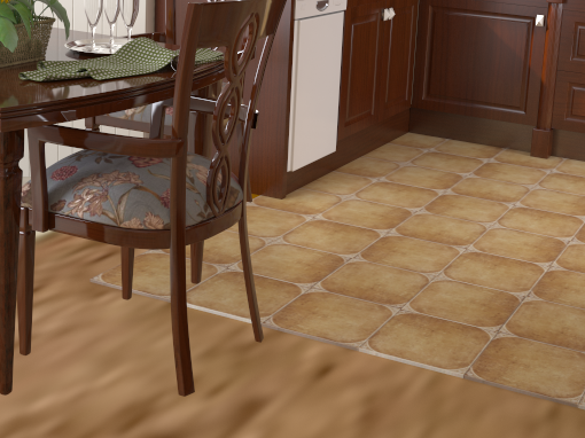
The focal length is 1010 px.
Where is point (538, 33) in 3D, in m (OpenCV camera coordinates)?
(1.09, -0.82, 4.39)

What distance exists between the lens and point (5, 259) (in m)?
1.87

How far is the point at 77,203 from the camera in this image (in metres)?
1.96

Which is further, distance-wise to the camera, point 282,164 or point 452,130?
point 452,130

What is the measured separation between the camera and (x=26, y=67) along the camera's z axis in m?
2.05

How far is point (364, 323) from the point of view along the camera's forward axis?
2.78 m

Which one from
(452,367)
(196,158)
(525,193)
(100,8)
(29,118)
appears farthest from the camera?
(525,193)

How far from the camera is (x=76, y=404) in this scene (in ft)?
7.75

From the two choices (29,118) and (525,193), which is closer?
(29,118)

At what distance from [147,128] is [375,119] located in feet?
6.07

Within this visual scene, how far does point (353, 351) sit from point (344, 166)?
1684 millimetres

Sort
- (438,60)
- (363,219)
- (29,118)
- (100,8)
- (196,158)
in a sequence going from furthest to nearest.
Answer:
(438,60) > (363,219) > (100,8) > (196,158) > (29,118)

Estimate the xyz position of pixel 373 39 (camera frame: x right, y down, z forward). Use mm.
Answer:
(340, -757, 4235)

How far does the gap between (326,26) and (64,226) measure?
204 centimetres

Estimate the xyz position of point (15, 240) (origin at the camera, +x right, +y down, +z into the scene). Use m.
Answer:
(-0.49, 0.03, 1.87)

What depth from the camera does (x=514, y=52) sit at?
14.7ft

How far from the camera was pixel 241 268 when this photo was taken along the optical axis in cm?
312

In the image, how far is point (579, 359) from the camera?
261cm

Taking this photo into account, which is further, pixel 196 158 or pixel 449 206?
pixel 449 206

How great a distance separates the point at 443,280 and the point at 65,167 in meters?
1.42

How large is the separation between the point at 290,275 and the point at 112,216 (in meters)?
1.21

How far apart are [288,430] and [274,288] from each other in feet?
2.49

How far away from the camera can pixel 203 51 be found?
7.53 ft
